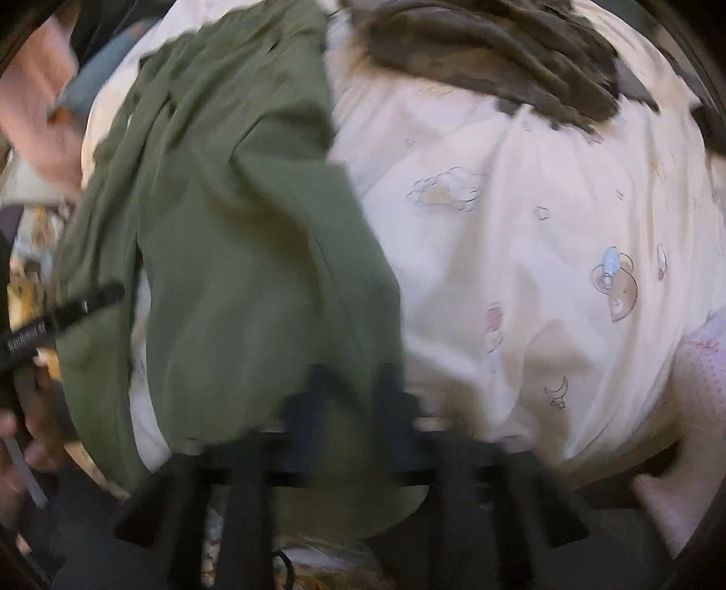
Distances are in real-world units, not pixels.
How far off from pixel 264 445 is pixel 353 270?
8.8 cm

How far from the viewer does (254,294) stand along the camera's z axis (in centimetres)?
15.7

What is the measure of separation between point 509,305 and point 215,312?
171 mm

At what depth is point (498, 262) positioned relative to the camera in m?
0.137

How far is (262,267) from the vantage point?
0.161m

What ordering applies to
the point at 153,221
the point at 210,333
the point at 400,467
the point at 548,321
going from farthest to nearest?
the point at 153,221 > the point at 210,333 > the point at 548,321 > the point at 400,467

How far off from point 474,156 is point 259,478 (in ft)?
0.702

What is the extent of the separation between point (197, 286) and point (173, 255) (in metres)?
0.047

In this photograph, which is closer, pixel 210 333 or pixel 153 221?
pixel 210 333

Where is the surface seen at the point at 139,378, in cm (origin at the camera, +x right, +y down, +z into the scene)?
(-20.0, 7.2, 19.8)

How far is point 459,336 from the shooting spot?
0.441 feet

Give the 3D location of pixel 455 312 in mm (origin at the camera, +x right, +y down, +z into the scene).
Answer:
(53, 6, 139)

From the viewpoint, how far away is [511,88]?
0.173m

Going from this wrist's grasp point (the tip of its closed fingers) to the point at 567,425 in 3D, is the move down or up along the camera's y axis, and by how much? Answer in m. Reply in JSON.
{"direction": "down", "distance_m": 0.034}

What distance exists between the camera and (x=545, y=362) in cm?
12.1

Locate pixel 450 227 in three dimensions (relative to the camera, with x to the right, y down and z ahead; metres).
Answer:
(0.058, -0.045, 0.156)

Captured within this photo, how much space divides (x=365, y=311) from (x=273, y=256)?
0.228 feet

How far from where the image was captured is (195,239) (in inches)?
7.28

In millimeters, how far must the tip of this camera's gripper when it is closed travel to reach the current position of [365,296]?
39

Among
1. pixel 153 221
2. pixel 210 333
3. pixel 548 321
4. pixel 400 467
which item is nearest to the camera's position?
pixel 400 467

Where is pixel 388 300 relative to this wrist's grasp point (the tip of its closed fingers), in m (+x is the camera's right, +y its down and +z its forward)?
(0.016, -0.037, 0.004)

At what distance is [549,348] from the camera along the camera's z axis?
121 mm

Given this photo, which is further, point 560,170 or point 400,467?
point 560,170

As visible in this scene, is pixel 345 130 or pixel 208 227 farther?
pixel 345 130

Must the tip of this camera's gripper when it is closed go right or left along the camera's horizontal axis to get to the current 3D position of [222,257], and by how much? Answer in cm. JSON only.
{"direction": "left", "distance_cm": 8.9}

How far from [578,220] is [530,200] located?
0.125ft

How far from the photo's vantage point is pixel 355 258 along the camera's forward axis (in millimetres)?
135
